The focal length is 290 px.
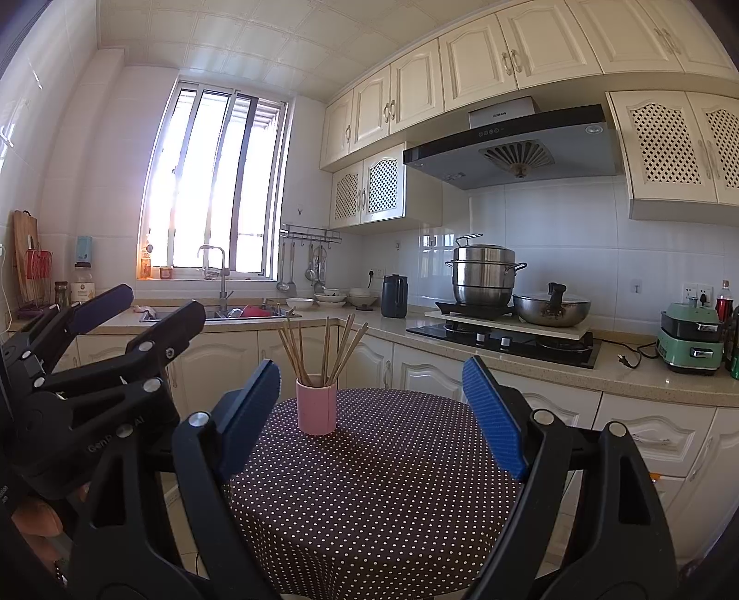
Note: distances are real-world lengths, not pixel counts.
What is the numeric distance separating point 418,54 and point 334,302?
1.619m

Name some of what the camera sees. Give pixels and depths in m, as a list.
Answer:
- cup (316, 406): 0.506 m

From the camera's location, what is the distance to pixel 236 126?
5.294 ft

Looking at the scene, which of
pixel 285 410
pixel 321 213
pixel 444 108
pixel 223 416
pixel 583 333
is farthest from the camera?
pixel 321 213

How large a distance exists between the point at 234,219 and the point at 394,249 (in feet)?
3.623

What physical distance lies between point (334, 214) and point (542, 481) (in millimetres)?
2028

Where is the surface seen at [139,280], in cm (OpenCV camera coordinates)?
(-130.1, -3.7, 121.6)

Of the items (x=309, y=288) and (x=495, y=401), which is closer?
(x=495, y=401)

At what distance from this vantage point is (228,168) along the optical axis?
1.625 meters

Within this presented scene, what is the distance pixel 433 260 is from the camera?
1.724 m

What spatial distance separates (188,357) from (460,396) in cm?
104.9

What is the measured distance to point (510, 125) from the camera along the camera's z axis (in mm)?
789

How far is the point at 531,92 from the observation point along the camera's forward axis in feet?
2.545

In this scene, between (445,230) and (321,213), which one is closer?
(445,230)

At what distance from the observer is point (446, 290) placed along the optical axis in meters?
1.645

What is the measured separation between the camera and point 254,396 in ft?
0.295

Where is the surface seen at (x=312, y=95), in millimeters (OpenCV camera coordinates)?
(-449, -1476, 1799)

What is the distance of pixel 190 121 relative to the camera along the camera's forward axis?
1374 mm
